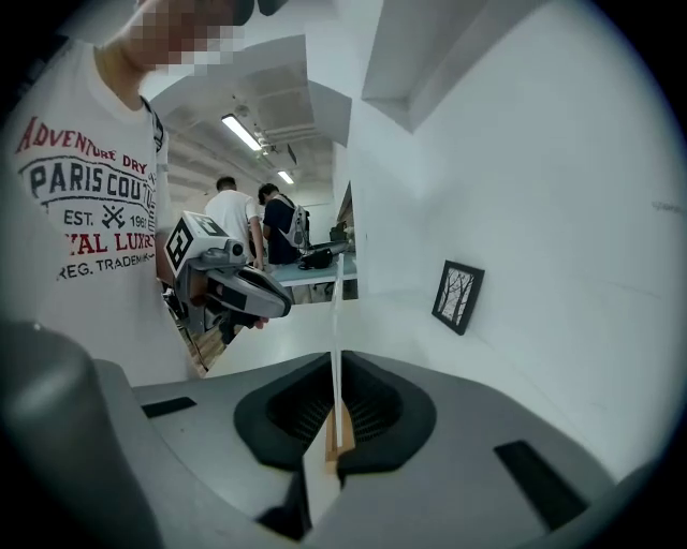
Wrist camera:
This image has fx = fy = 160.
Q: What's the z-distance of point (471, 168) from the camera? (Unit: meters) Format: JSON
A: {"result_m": 0.252}
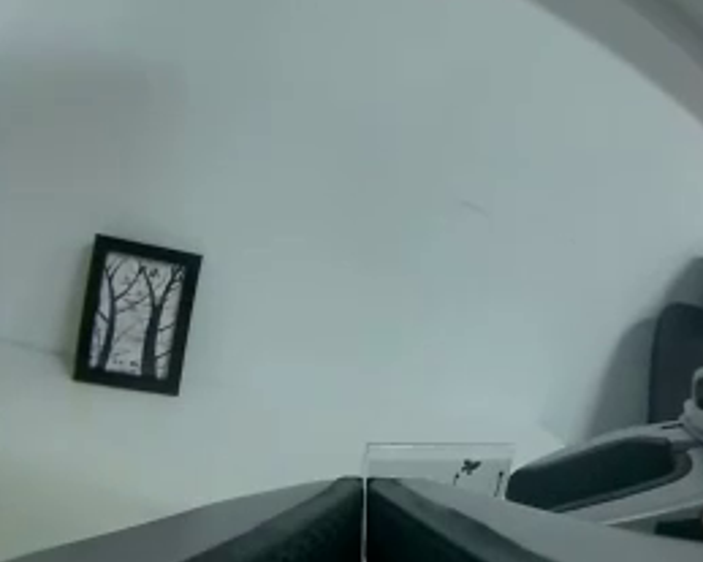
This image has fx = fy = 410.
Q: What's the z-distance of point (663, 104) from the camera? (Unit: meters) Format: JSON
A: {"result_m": 0.525}
